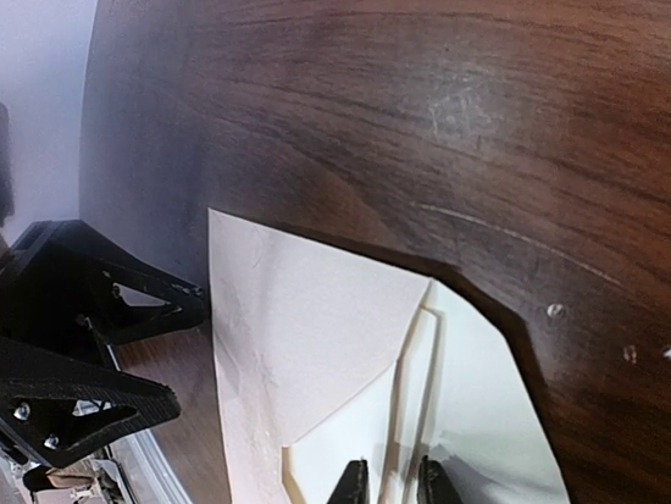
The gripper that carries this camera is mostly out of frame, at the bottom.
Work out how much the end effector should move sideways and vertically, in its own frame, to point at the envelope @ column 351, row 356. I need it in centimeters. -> left by 1, then up by 2
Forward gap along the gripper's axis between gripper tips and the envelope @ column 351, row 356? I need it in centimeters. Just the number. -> 2
